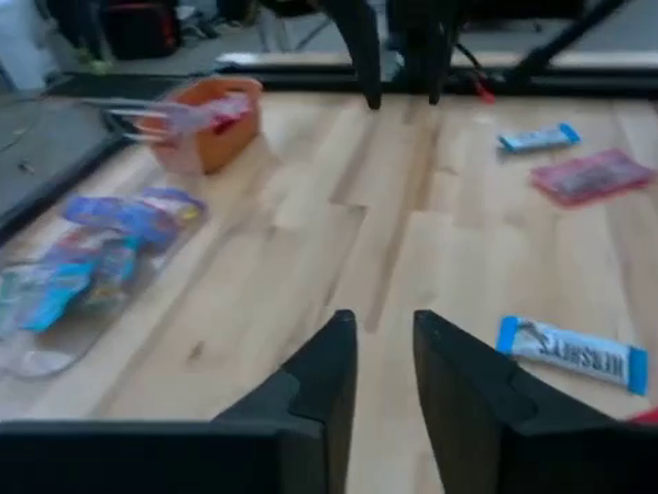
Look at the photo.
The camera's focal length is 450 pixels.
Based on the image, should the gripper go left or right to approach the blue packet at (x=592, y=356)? right
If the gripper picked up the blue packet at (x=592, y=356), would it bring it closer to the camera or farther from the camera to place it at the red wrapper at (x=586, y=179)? farther
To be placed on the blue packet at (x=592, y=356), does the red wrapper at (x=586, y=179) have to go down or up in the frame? down
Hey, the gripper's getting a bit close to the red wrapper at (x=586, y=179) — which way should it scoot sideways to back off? left
